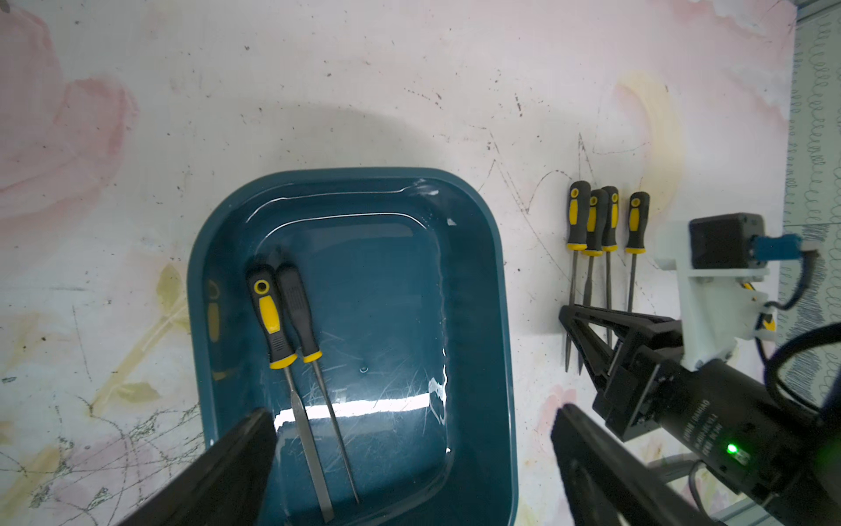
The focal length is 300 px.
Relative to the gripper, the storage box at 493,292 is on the right.
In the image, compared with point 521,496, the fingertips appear higher.
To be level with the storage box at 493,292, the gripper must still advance 97 mm.
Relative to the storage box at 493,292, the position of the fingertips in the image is lower.
